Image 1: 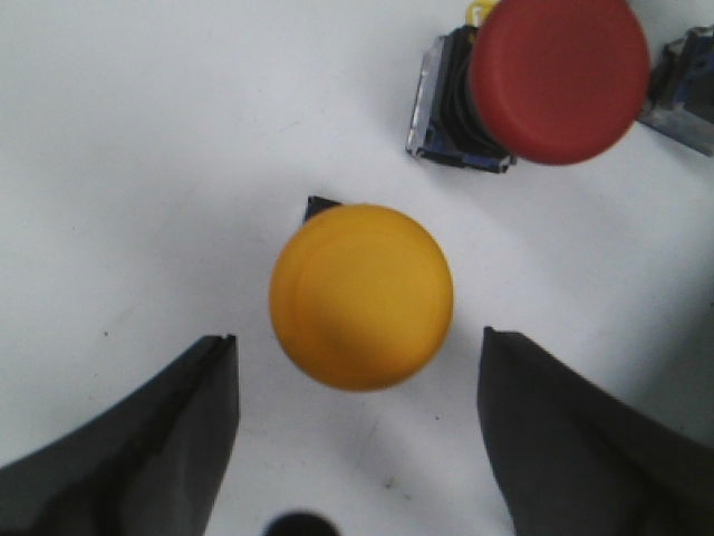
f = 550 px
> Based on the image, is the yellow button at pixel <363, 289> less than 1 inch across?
No.
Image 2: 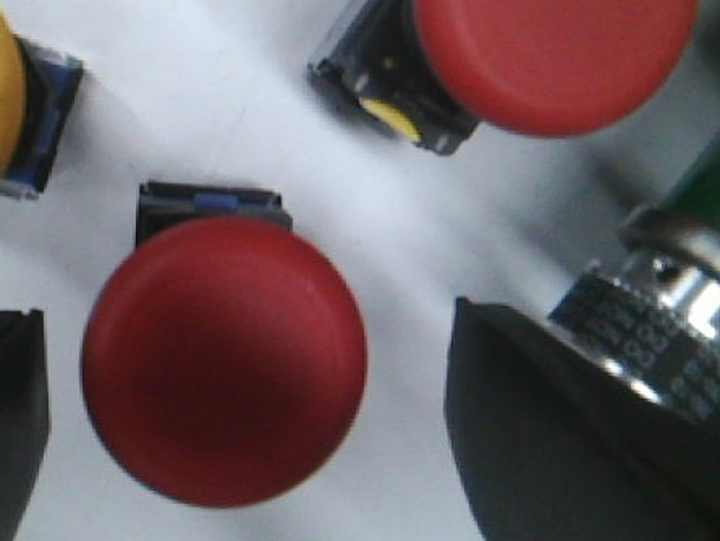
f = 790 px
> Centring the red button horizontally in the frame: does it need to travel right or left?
Right.
